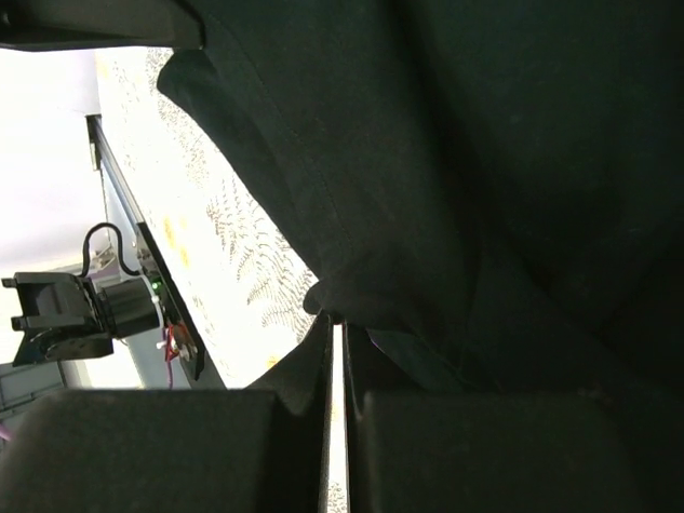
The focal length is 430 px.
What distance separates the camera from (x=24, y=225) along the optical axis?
0.664 meters

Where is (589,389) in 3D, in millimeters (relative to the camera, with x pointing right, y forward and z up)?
(62, 105, -33)

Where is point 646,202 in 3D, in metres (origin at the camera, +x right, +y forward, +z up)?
(0.065, 0.089, 0.011)

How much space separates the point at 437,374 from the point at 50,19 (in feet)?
0.651

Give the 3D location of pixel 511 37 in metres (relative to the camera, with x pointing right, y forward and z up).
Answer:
(0.041, 0.103, 0.053)

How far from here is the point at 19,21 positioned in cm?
16.5

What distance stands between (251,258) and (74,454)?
0.242 m

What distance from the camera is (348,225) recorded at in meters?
0.154

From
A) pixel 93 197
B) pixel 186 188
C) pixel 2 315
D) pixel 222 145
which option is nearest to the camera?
pixel 222 145

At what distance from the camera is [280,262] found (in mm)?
237

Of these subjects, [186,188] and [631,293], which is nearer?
[631,293]

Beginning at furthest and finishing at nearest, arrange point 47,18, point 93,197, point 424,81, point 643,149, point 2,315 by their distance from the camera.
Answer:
point 93,197 → point 2,315 → point 47,18 → point 424,81 → point 643,149

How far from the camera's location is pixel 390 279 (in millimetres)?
141

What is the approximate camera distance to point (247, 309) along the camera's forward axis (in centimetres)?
29.4

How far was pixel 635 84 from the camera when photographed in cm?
8.6

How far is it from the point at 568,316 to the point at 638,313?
0.015 metres

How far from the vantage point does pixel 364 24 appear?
12.5 centimetres

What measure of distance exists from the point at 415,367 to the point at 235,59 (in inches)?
5.69

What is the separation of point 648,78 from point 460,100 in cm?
4.5

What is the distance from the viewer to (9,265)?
0.698 metres

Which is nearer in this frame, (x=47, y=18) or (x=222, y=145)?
(x=47, y=18)

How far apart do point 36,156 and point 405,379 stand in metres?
0.704

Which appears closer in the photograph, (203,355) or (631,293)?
(631,293)
